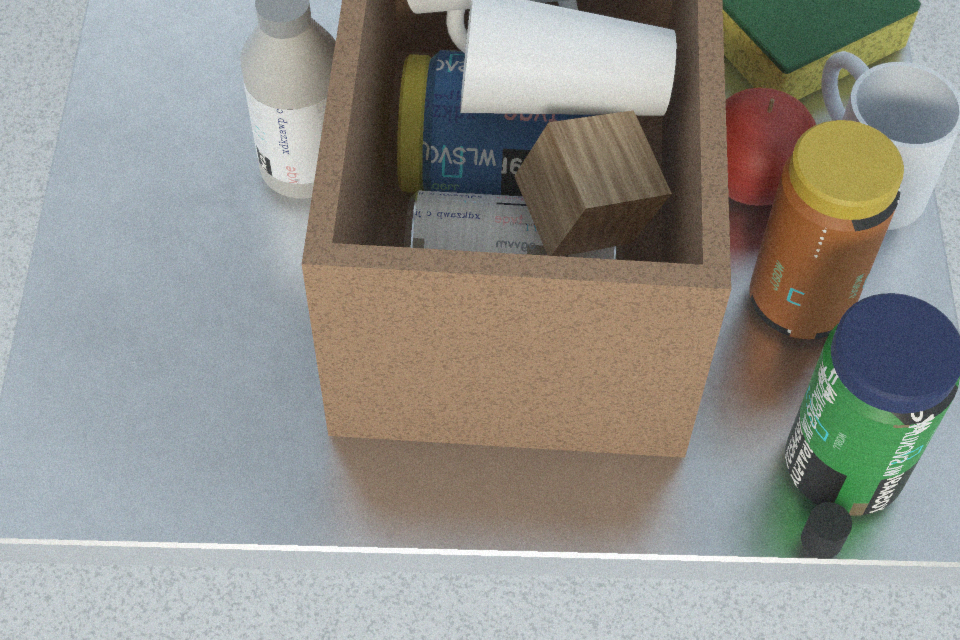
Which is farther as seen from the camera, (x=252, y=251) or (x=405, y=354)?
(x=252, y=251)

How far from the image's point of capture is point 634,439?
827 mm

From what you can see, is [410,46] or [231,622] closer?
[410,46]

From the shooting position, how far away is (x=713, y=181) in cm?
73.1

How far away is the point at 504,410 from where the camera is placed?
2.652ft

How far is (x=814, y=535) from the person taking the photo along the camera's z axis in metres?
0.79

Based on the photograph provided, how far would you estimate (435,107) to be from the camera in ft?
2.83

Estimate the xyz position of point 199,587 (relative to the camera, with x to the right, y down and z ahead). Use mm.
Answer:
(-289, 275, 1552)

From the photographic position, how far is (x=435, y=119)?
2.825ft

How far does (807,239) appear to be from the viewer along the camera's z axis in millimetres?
802

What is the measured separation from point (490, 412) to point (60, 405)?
24.7cm

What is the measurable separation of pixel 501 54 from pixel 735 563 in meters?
0.30

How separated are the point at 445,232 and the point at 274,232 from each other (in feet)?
0.44

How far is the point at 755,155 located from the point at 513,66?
0.18 meters

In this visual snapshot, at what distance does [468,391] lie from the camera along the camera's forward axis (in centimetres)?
79.4

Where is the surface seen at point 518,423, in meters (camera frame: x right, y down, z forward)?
(0.021, 0.056, 0.820)

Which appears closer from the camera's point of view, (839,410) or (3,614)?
(839,410)
